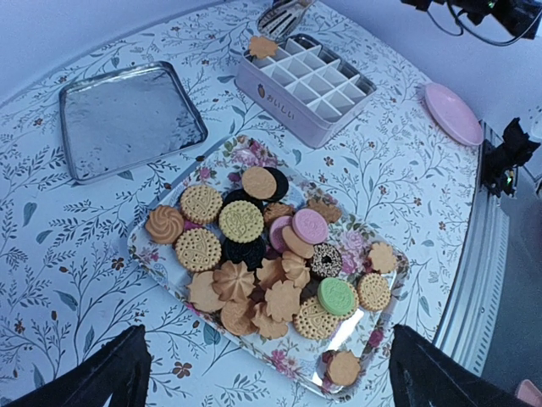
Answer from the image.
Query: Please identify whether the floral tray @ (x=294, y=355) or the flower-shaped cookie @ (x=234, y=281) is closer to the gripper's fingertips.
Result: The flower-shaped cookie.
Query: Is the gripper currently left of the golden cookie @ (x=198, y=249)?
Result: No.
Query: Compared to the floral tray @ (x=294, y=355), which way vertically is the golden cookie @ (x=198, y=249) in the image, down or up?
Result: Up.
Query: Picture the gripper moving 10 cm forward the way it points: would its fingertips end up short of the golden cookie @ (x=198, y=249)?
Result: Yes.
